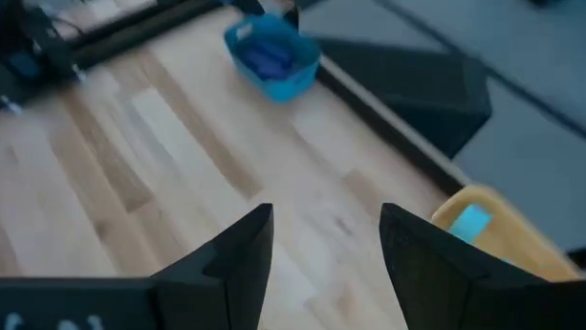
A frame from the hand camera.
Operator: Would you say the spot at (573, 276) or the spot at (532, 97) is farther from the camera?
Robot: the spot at (532, 97)
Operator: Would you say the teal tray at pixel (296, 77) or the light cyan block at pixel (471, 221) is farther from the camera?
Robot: the teal tray
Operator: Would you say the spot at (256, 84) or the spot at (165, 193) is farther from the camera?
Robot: the spot at (256, 84)
